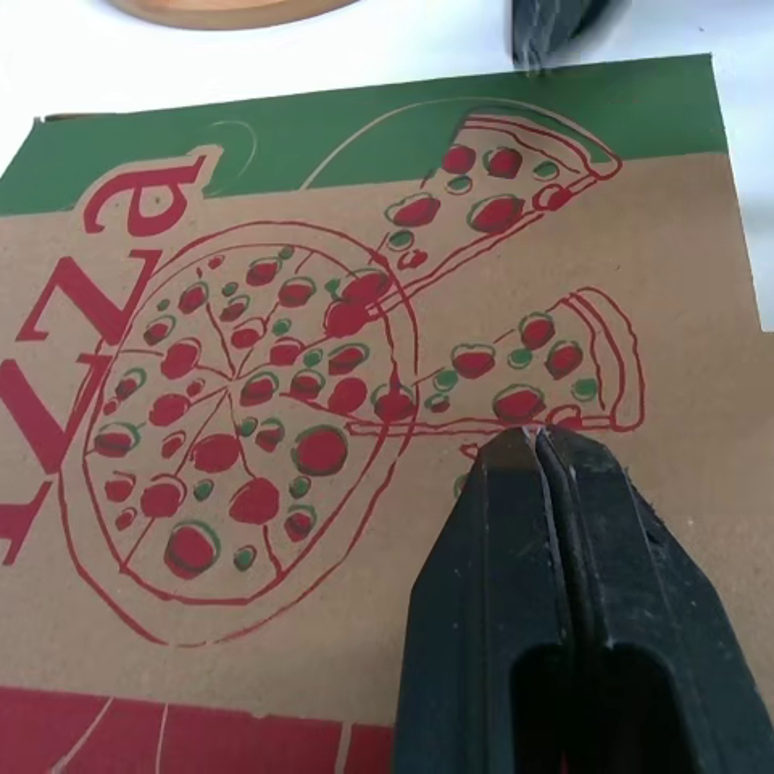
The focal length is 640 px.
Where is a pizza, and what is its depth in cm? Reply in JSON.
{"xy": [221, 482], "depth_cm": 11.7}
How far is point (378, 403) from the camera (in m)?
0.120
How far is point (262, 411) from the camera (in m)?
0.125
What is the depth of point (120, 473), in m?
0.123
